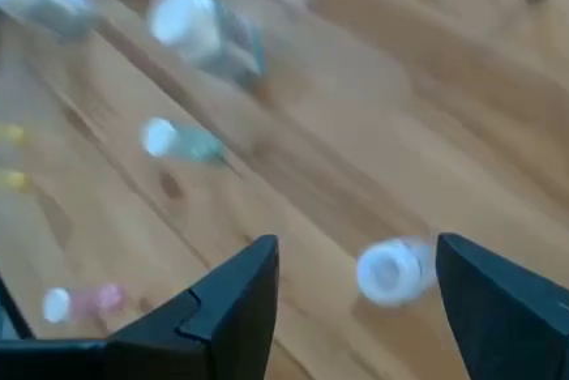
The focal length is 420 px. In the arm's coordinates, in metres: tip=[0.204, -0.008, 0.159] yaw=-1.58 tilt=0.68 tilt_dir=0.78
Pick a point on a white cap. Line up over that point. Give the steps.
White cap: at (56, 300)
Going straight down, the gripper lands at: (483, 234)
Gap right in the picture ≈ -0.330 m
Gap up in the picture ≈ -0.061 m
Picture right, in the arm's axes = (cos(yaw), sin(yaw)) = (cos(-1.58), sin(-1.58)) = (-0.009, -1.000)
Picture up, in the arm's axes = (-sin(yaw), cos(yaw)) = (1.000, -0.009)
Move = gap right × picture right + gap up × picture up = -0.330 × (-0.009, -1.000) + (-0.061) × (1.000, -0.009) = (-0.058, 0.331) m
Target = tip + move = (0.204, -0.008) + (-0.058, 0.331) = (0.146, 0.323) m
Distance to move = √((-0.058)² + 0.331²) = 0.336 m
Already lined up (within 0.02 m)? 0.336 ≥ 0.02, so no
